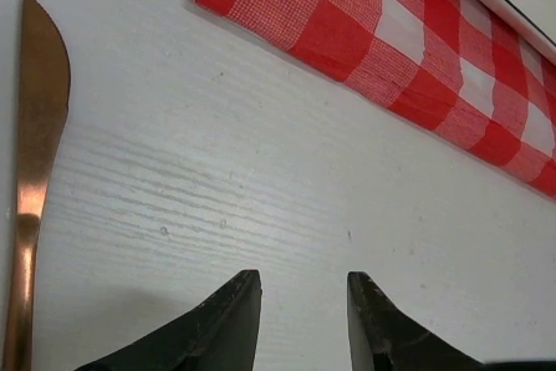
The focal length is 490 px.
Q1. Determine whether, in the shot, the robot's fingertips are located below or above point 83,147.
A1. Below.

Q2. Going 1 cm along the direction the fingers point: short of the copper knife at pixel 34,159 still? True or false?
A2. True.

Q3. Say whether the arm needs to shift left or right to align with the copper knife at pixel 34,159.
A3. Left.

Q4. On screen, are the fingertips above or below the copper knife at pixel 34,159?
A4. Below.

